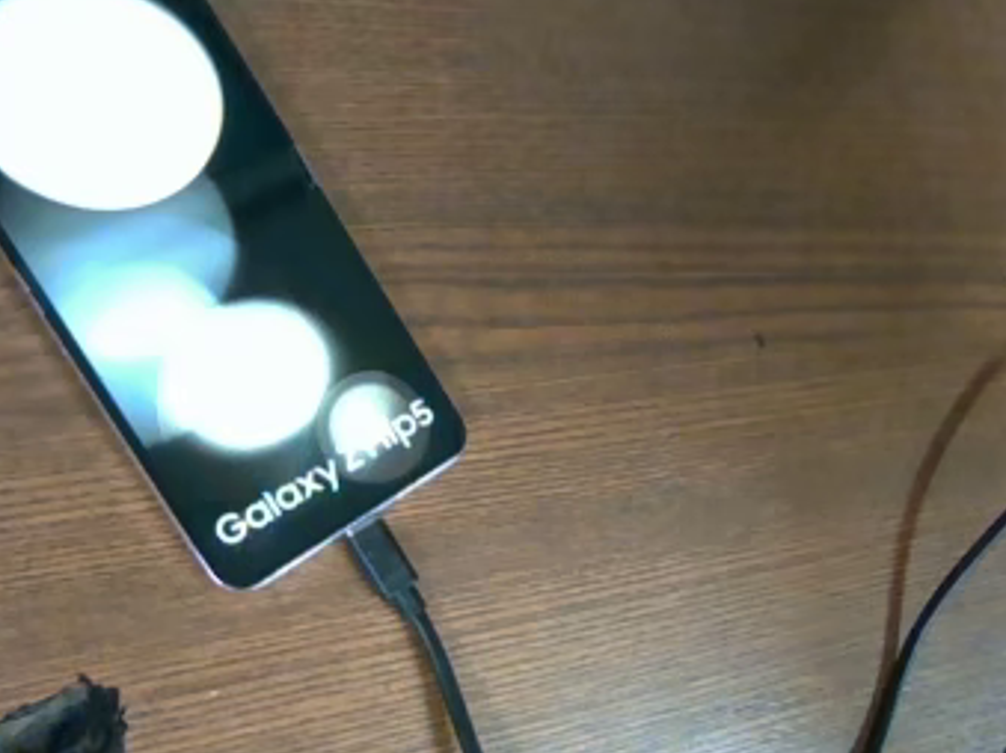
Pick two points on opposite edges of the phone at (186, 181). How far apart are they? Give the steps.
Real size ≈ 7.2 cm
Edges: (24, 287), (281, 121)
Size in pixels = √((281 - 24)² + (287 - 121)²) = 306 px
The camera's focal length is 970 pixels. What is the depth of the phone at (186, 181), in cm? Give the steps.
Depth = focal length · real size / size in pixels = 970 · 7.2 / 306 = 22.8 cm
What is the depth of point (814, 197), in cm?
31.9
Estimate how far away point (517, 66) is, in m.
0.280
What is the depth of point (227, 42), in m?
0.238
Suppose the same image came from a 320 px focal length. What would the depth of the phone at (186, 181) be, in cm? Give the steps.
Depth = focal length · real size / size in pixels = 320 · 7.2 / 306 = 7.5 cm
